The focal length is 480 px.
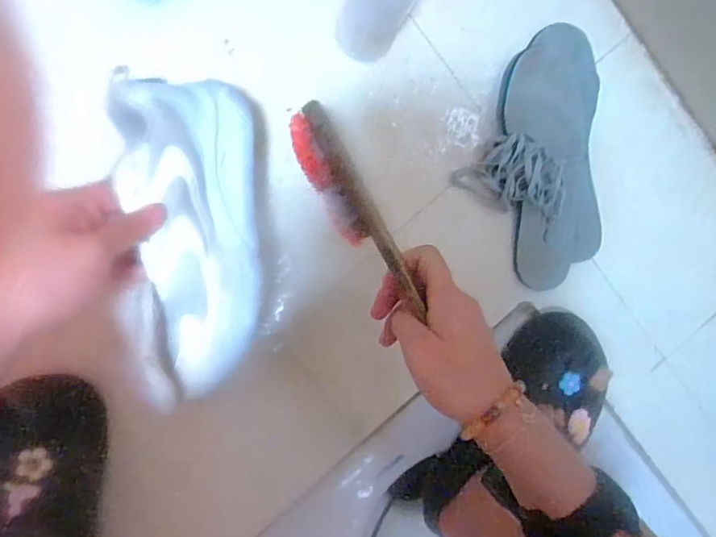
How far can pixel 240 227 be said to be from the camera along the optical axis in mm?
368

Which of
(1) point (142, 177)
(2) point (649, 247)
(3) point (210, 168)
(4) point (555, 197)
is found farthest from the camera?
(2) point (649, 247)

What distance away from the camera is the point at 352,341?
1.503ft

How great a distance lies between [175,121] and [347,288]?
8.06 inches

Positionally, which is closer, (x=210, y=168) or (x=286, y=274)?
(x=210, y=168)

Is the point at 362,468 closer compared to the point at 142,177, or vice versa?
the point at 142,177

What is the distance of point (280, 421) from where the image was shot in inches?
18.62

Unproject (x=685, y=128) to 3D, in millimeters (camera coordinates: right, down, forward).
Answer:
(327, -140, 481)

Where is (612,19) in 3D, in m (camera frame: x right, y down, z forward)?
(0.254, -0.248, 0.480)

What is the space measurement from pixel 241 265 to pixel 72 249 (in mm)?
116

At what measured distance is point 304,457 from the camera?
0.477 metres

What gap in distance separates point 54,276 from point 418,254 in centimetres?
22.8

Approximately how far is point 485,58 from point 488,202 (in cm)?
14.1

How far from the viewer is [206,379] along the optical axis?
0.346 metres

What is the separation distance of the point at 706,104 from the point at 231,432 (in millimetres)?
555

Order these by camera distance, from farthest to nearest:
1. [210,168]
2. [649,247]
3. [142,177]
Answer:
[649,247]
[210,168]
[142,177]

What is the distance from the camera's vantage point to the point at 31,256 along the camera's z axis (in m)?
0.256

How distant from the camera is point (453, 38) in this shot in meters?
0.468

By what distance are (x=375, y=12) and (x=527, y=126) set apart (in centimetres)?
17.6

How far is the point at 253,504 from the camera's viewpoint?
0.473 meters

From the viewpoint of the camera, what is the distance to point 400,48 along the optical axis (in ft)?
1.516

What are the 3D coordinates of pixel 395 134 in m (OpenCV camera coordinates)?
(0.036, -0.129, 0.464)

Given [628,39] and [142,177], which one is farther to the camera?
[628,39]
